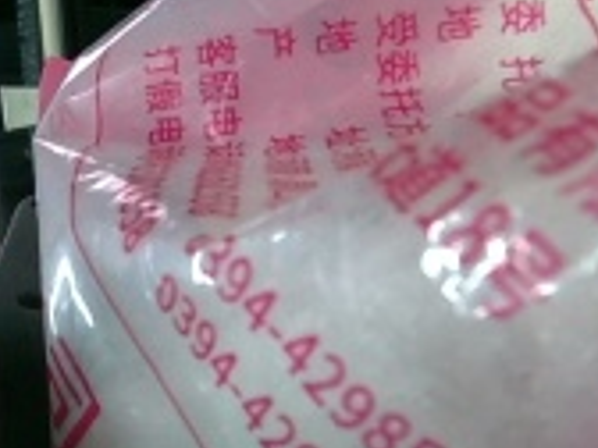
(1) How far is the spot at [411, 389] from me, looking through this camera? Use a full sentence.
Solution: The spot at [411, 389] lies at roughly 6.4 cm from the camera.
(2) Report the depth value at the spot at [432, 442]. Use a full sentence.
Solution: Measured from the camera, the spot at [432, 442] is 6.4 cm away.
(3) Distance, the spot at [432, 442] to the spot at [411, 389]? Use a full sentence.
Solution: Between the spot at [432, 442] and the spot at [411, 389], the distance is 0.4 cm.
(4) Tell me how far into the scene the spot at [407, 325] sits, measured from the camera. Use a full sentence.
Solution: The spot at [407, 325] lies at roughly 6.4 cm from the camera.
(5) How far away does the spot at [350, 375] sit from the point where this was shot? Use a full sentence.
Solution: From the viewpoint of this photo, the spot at [350, 375] is 6.5 cm away.
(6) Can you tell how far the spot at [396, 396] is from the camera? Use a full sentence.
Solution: The depth of the spot at [396, 396] is 6.4 cm.
